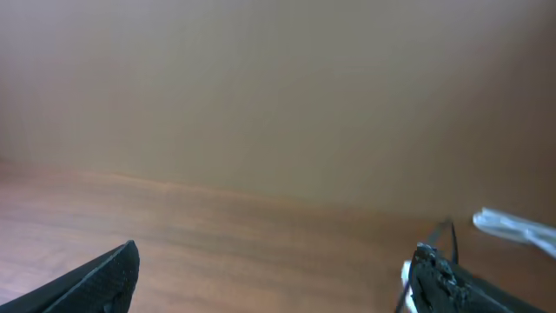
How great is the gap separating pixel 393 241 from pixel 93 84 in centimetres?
74.7

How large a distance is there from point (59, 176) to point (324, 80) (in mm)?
691

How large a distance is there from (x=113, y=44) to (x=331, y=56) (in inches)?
19.08

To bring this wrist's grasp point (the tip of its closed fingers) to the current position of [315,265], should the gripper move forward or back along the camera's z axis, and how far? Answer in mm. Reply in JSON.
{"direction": "forward", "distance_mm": 344}

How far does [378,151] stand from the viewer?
59.3 centimetres

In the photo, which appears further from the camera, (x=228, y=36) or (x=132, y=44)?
(x=132, y=44)

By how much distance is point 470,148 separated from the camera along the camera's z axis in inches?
21.96

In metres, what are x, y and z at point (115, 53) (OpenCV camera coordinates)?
(-0.364, -0.233, 0.636)

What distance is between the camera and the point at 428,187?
596mm

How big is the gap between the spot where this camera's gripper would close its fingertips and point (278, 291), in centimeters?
32.5

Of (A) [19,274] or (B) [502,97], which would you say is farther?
(B) [502,97]

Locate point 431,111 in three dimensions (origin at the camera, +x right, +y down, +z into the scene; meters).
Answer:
(0.307, -0.087, 0.551)

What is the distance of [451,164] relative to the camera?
574mm

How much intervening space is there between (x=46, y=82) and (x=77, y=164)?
218 millimetres

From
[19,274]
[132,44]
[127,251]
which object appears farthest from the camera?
[132,44]

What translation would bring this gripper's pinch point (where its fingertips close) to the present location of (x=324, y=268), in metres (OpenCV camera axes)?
(0.076, 0.139, 0.341)

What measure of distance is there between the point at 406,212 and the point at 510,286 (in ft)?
0.734

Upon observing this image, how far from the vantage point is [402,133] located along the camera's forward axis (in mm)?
573

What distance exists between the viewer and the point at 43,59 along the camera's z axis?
2.211 ft

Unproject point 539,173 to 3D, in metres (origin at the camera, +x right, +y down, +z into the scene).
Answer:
(0.519, 0.035, 0.548)

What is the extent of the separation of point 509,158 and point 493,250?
0.607 feet

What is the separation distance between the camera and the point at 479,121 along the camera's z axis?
54.0cm

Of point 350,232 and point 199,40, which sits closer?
point 350,232

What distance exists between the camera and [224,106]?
626 mm

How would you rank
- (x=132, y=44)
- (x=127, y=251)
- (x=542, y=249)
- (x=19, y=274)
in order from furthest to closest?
1. (x=132, y=44)
2. (x=542, y=249)
3. (x=19, y=274)
4. (x=127, y=251)

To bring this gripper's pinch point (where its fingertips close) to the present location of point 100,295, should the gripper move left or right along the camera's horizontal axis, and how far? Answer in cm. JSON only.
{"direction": "left", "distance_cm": 4.7}

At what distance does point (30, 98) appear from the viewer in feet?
2.340
